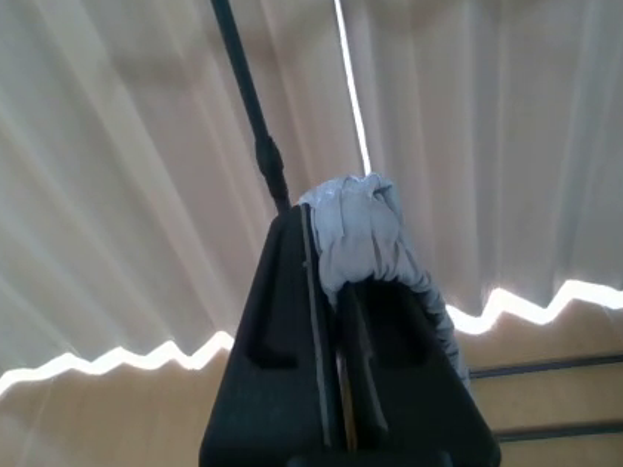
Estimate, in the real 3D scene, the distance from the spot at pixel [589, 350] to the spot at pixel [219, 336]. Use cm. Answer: 95.0 centimetres
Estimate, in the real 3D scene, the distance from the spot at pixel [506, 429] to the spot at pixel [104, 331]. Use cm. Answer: 107.7 centimetres
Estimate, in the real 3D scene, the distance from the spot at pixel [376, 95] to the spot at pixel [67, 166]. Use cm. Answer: 62.6 centimetres
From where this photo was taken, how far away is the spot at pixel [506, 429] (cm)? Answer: 109.1 centimetres
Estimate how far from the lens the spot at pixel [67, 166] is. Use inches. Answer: 37.2 inches
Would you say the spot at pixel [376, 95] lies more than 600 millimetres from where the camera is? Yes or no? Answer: Yes
